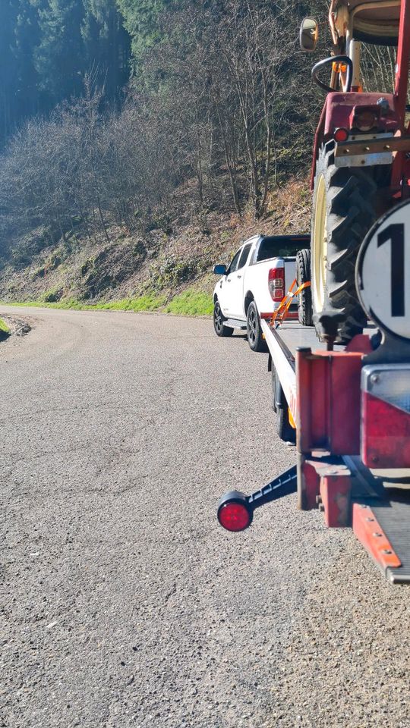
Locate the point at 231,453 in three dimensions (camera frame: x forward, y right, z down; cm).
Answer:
(544, 22, 76)

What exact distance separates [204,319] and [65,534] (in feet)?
57.2

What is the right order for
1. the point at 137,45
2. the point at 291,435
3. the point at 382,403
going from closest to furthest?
the point at 382,403 → the point at 291,435 → the point at 137,45

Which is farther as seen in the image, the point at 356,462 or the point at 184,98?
the point at 184,98

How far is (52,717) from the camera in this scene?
2.37 m

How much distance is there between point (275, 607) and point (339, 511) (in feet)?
2.70

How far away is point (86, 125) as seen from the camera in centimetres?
4694

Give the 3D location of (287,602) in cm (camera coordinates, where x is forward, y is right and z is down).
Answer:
(305, 39, 113)

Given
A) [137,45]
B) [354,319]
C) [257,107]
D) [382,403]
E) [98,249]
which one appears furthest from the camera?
[137,45]

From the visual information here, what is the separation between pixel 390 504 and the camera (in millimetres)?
2463

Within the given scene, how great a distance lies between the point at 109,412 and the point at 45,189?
4717cm

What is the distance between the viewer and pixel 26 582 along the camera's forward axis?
344cm

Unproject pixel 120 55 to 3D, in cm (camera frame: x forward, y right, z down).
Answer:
(6650, -869, -3166)

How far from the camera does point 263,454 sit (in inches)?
210

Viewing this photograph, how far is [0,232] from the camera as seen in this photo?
57562 mm

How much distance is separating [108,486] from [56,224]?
160 feet

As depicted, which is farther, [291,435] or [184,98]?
[184,98]

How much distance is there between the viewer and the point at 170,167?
35750 mm

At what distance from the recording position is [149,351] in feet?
41.6

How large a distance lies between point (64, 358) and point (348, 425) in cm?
1042

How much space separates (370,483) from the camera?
2594 mm

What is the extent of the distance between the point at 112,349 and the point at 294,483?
10.7m
